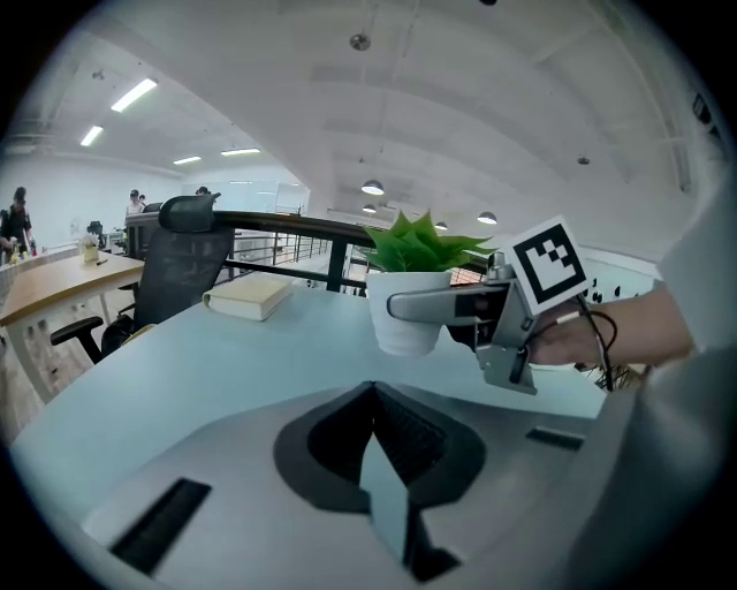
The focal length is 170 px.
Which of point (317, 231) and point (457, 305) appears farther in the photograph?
point (317, 231)

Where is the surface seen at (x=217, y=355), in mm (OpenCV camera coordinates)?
(-240, 97, 220)

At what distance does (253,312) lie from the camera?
335mm

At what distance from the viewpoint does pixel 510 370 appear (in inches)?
5.17

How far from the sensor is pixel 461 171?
3624mm

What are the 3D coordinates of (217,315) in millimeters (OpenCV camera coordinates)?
(-336, 45, 319)

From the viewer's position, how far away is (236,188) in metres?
3.888

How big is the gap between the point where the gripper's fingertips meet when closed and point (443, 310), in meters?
0.082

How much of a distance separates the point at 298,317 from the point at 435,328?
32.6 cm

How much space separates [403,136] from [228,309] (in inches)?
180.43

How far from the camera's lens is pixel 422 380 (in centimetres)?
27.8

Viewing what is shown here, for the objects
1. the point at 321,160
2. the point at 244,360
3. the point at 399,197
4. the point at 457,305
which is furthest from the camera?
the point at 399,197

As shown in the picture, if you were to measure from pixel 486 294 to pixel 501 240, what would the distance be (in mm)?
6188

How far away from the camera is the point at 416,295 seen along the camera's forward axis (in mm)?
157

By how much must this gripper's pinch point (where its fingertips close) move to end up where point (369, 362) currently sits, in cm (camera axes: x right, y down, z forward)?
(-0.3, 6.9, 19.4)

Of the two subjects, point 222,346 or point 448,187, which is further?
point 448,187

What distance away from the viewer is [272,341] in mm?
295

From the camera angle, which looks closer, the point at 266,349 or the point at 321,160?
the point at 266,349

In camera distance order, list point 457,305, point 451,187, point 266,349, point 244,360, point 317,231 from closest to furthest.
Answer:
point 457,305
point 244,360
point 266,349
point 317,231
point 451,187

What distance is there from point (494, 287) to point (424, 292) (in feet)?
0.208

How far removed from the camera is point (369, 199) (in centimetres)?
604.8

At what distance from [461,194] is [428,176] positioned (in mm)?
1275

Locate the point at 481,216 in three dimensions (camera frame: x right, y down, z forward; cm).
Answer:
(287.2, -197.5, 362.3)

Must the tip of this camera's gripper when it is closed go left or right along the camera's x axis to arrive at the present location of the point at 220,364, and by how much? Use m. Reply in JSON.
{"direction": "left", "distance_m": 0.229}

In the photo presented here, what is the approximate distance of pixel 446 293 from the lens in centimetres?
14.5

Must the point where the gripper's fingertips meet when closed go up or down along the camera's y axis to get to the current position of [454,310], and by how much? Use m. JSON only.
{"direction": "up", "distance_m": 0.040}

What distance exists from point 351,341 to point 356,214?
7.134 metres
